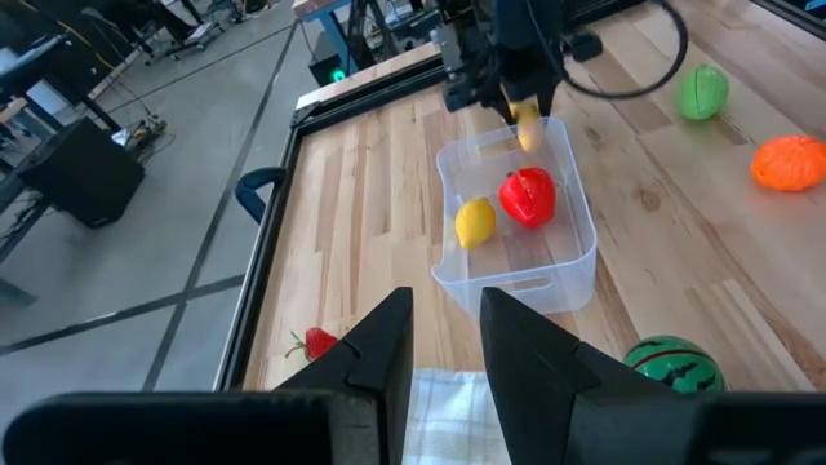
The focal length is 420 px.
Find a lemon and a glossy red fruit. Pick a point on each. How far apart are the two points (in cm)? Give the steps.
Lemon: pixel (478, 215), depth ~ 47.0 cm
Glossy red fruit: pixel (525, 191), depth ~ 44.3 cm
Difference in the image plane ~ 5.2 cm
Depth difference = 47.0 - 44.3 = 2.7 cm
Distance = sqrt(difference in the image plane**2 + depth difference**2) = sqrt(5.2**2 + 2.7**2) = 5.9 cm
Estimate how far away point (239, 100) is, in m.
4.059
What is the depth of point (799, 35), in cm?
49.5
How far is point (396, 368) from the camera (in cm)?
7.3
